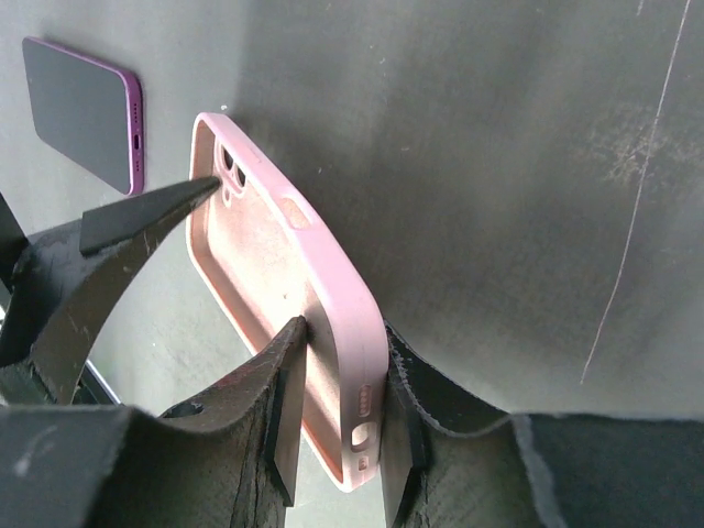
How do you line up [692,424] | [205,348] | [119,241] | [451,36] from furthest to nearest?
[205,348]
[119,241]
[451,36]
[692,424]

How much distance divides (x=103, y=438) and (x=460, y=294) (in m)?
0.119

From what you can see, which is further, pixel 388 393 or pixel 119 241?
pixel 119 241

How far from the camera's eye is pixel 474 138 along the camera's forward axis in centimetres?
12.4

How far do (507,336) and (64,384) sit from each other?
5.06 inches

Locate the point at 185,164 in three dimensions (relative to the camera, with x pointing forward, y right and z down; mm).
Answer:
(223, -86, -54)

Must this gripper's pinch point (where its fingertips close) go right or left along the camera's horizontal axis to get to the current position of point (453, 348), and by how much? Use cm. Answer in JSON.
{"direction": "right", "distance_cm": 3.8}

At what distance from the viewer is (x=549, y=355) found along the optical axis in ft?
0.409

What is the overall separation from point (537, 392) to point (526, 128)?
0.077 m

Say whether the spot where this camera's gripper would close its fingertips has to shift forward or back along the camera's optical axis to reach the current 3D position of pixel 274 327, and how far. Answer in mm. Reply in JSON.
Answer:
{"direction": "forward", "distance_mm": 34}

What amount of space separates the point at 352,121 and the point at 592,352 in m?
0.104

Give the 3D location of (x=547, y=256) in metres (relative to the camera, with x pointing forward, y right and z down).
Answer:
(0.119, 0.054, -0.003)

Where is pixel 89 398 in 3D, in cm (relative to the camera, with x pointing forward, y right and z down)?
(39.3, -24.2, 12.1)

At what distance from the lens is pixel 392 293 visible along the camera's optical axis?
15.6 cm

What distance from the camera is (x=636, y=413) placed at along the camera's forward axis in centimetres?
11.3

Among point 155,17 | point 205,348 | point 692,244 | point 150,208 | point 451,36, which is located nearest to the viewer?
point 692,244

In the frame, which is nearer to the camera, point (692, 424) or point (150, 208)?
point (692, 424)

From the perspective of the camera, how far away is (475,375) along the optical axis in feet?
0.466

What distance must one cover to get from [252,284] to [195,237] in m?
0.046

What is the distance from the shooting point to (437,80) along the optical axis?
12.7 centimetres

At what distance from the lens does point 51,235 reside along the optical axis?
170 millimetres

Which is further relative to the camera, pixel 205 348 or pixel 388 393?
pixel 205 348

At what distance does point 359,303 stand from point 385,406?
0.027 metres

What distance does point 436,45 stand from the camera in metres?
0.124

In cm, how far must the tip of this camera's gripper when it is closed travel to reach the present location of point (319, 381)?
2.1

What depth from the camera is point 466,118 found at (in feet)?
0.406

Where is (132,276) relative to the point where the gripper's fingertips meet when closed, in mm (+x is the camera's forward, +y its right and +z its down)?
(8, -77, -17)
